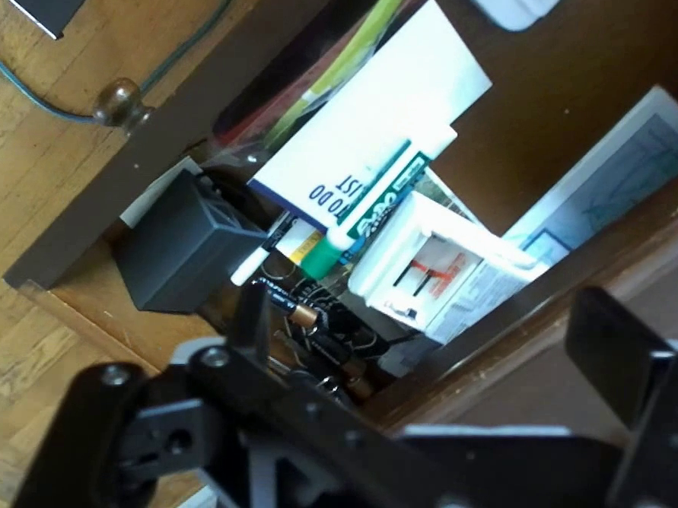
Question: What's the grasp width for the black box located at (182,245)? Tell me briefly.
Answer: The black box located at (182,245): about 8.2 centimetres.

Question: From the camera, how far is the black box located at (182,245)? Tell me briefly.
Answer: The black box located at (182,245) sits about 30.7 centimetres away.

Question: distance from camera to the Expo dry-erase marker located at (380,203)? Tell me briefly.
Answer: Estimated at 31.8 centimetres.

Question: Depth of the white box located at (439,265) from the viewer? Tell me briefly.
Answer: About 32.2 centimetres from the camera.

